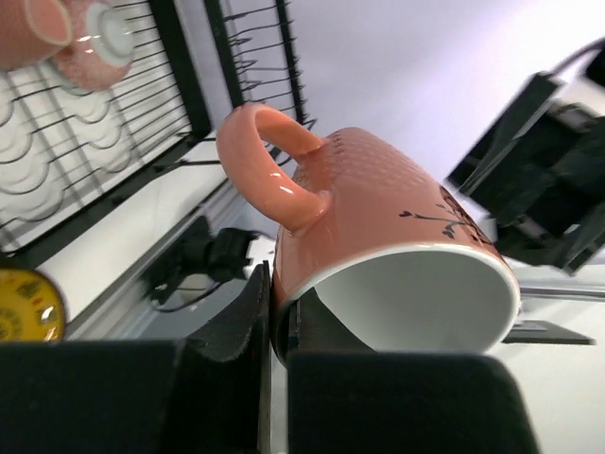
patterned pink mug (x, y): (379, 204)
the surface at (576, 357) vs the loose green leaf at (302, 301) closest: no loose green leaf visible
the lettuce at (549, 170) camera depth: not in this picture
